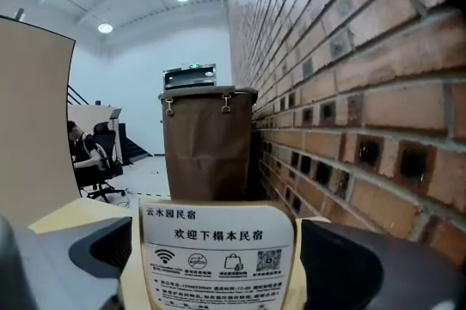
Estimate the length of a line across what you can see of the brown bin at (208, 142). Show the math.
True size: about 36.2 cm
Edges: (164, 143), (249, 143)
Apparent size = 249 - 164 = 85 px
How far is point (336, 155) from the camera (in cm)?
18.7
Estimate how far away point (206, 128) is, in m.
0.489
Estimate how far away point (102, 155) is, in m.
1.350
